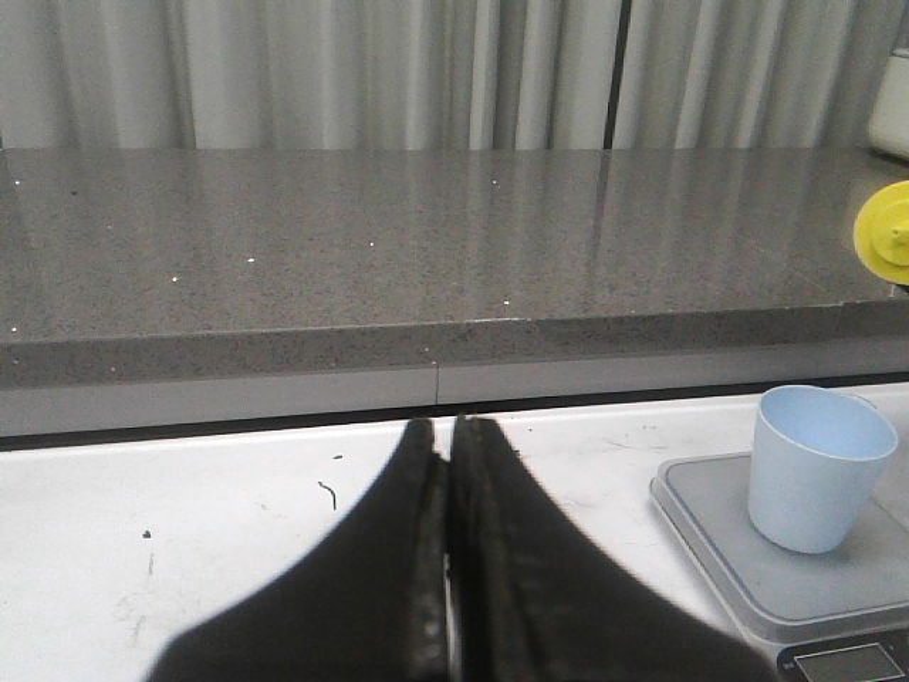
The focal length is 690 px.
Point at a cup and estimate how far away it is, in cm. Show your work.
Pixel: (810, 434)
Edges: (803, 551), (835, 391)
Size in the image = sqrt((835 - 803)**2 + (551 - 391)**2) = 163 px
Real size ~ 10.1 cm
Distance = focal length * real size / size in the image = 690 * 10.1 / 163 = 42.8 cm
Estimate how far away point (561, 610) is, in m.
0.064
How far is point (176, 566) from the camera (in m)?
0.456
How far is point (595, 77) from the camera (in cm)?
114.9
